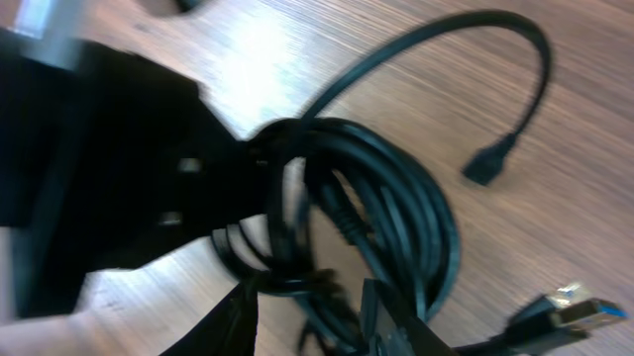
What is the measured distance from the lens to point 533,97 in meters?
0.231

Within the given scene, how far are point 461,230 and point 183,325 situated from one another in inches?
9.49

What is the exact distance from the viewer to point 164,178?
102 millimetres

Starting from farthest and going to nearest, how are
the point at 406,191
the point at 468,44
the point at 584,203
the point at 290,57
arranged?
the point at 290,57 → the point at 468,44 → the point at 584,203 → the point at 406,191

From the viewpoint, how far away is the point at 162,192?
0.104 m

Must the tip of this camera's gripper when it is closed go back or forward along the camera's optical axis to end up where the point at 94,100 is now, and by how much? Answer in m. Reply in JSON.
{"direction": "back", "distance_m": 0.026}

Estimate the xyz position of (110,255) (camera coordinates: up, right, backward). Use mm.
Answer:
(-24, -62, -97)

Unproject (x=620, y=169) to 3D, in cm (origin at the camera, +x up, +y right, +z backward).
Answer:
(0.5, 20.7, -21.4)

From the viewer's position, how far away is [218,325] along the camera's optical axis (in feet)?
0.212

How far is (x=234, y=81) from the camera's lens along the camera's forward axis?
28.8 centimetres

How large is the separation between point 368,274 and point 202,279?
14.1 centimetres

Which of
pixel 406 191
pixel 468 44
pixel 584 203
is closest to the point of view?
pixel 406 191

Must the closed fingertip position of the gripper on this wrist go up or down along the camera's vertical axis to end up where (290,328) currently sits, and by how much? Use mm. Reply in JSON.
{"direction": "down", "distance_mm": 86}

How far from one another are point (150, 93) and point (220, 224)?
0.072 meters

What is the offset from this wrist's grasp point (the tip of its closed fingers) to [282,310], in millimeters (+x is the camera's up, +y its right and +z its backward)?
(-72, -25, -162)

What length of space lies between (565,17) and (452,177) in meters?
0.142

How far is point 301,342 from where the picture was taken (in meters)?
0.251

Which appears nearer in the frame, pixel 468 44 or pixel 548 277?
pixel 548 277

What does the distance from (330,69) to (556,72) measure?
166mm

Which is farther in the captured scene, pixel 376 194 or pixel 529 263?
pixel 529 263

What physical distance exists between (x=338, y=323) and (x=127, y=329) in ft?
0.750

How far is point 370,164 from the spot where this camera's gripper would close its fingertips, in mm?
75

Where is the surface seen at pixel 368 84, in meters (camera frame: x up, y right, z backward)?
(0.075, 0.044, -0.260)

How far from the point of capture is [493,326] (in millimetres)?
222

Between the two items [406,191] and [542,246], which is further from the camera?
[542,246]

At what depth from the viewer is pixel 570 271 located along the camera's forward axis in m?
0.215

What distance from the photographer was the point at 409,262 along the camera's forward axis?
0.502ft
